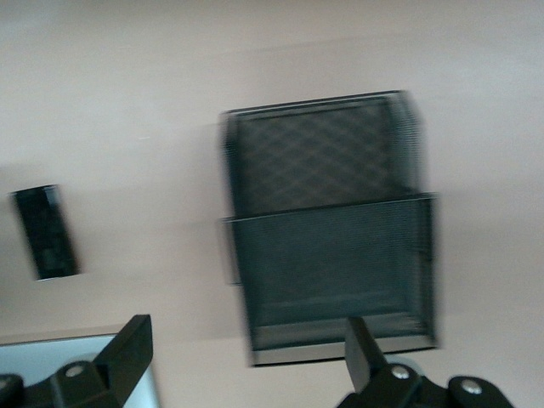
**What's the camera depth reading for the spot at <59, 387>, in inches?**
about 3.9 inches

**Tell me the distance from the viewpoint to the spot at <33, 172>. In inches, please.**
about 21.3 inches

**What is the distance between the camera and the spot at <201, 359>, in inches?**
about 23.3 inches

